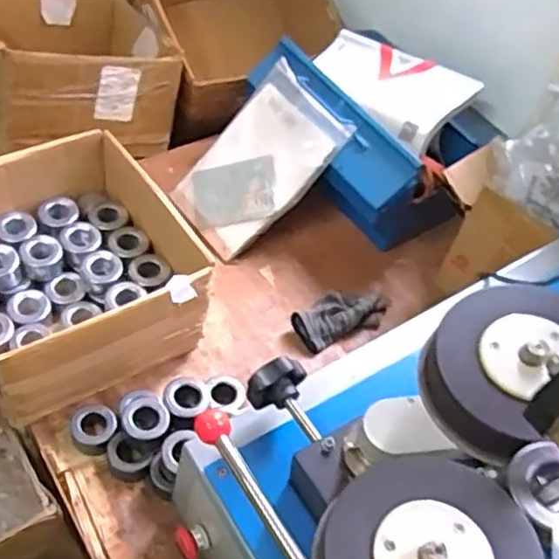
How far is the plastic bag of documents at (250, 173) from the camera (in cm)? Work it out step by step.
Edge pixels: (314, 98), (201, 237)
Actual span ≈ 29.3 cm
Apparent span = √((314 - 201)² + (237 - 98)²) = 179 px
Focal length ≈ 670 px
Distance from the camera = focal length × actual span / apparent span = 670 × 29.3 / 179 = 109.7 cm
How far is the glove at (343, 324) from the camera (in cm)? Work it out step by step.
Edge pixels: (296, 335), (384, 297)
Actual span ≈ 14.8 cm
Apparent span = √((384 - 296)² + (335 - 297)²) = 96 px
Distance from the camera = focal length × actual span / apparent span = 670 × 14.8 / 96 = 103.3 cm
